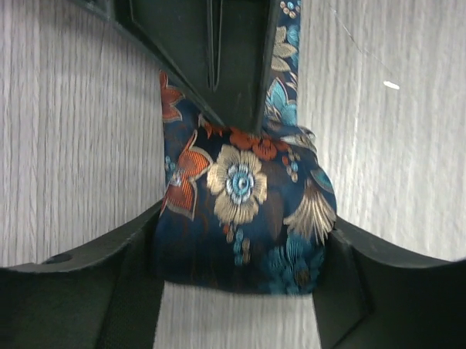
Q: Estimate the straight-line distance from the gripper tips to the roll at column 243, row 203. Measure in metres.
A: roughly 0.052 m
